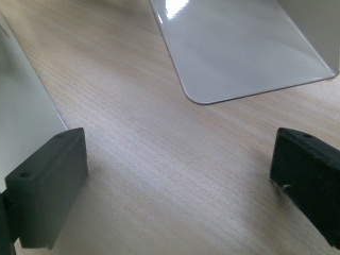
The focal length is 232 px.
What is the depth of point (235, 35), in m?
0.143
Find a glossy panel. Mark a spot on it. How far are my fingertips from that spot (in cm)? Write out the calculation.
Where the fingertips would meet: at (176, 140), depth ≈ 11.2 cm
Glossy panel: at (242, 48), depth ≈ 13.8 cm
Ahead = object depth − fingertip depth = 13.8 − 11.2 = 2.6 cm
Right of the fingertips ≈ 4.2 cm
Down from the fingertips ≈ -5.4 cm
Straight-line distance = √(ahead² + right² + down²) = √(2.6² + 4.2² + (-5.4)²) = 7.3 cm
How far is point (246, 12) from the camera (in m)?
0.155
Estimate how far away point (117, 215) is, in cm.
9.4
